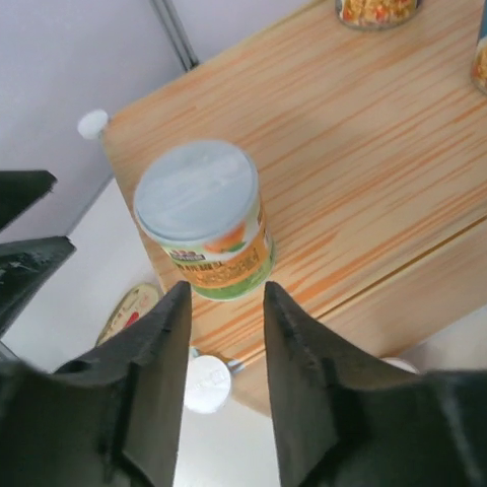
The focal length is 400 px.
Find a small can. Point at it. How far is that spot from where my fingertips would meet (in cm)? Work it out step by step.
Where the fingertips would meet: at (226, 288), depth ≈ 14.9 cm
Small can: at (355, 17), depth ≈ 38.2 cm
Forward = object depth - fingertip depth = 38.2 - 14.9 = 23.3 cm
Right of the fingertips ≈ 12.2 cm
Down from the fingertips ≈ -23.6 cm
Straight-line distance = sqrt(forward^2 + right^2 + down^2) = sqrt(23.3^2 + 12.2^2 + (-23.6)^2) = 35.3 cm
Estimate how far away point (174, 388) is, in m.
0.110
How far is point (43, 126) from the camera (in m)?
0.731
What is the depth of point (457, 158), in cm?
29.0
